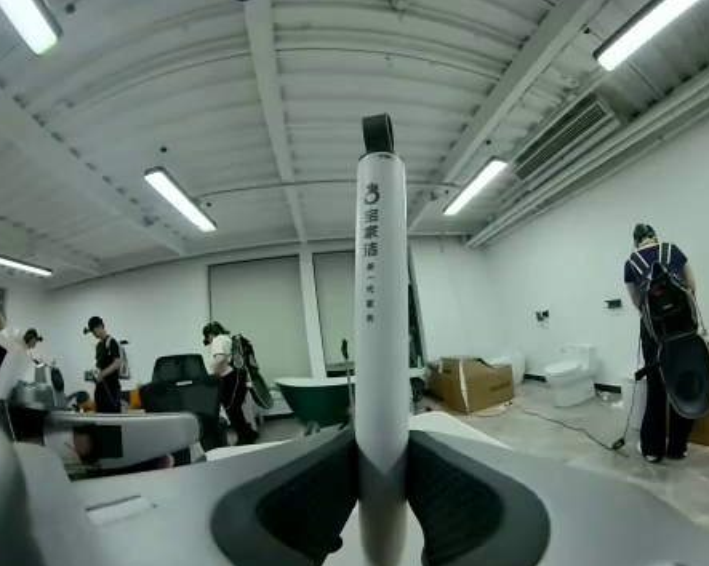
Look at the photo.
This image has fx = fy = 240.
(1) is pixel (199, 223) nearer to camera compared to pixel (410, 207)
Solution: yes
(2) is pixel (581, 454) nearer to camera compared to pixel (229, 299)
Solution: yes
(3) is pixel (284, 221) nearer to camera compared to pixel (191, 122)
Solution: no
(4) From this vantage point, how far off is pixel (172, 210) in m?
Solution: 2.53
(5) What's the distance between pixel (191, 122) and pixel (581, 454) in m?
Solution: 3.72
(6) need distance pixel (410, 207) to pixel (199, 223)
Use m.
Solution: 2.66
